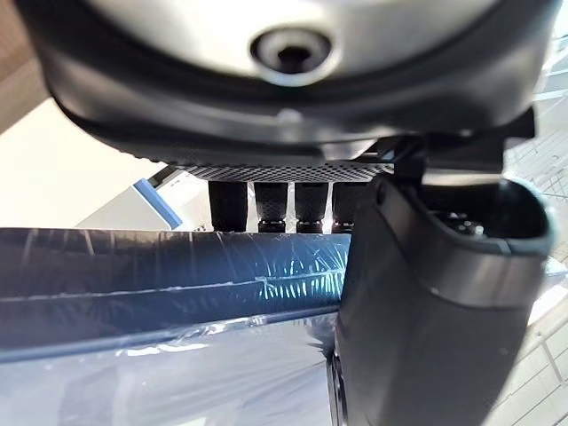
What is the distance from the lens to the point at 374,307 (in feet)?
0.204

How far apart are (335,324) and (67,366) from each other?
0.251ft

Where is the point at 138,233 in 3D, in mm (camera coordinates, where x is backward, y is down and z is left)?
(-87, 2, 52)

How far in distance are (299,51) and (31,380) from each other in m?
0.099

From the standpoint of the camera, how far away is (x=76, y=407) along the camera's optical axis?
0.257ft

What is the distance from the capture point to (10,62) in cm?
10.2

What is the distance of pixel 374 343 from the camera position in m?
0.063

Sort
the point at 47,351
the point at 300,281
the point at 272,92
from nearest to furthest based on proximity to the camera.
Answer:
the point at 272,92 < the point at 47,351 < the point at 300,281

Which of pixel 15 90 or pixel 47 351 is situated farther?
pixel 15 90

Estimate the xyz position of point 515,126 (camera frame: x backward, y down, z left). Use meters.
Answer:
(-0.049, -0.019, -0.041)

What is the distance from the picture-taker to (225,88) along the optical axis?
43 millimetres

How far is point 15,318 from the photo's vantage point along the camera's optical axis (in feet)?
0.216

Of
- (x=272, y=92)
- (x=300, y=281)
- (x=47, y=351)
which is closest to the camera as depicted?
(x=272, y=92)

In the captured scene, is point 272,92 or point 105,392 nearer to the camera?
point 272,92

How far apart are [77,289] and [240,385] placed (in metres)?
0.062

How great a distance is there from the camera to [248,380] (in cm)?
9.7

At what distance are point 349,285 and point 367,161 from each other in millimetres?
37

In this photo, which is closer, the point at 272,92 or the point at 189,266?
the point at 272,92

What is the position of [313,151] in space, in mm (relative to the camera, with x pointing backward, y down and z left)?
(-53, -15, -4)

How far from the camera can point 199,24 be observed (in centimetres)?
3.7

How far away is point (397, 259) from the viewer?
0.176 ft

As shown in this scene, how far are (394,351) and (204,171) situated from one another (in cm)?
7.2

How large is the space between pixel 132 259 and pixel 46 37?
60mm
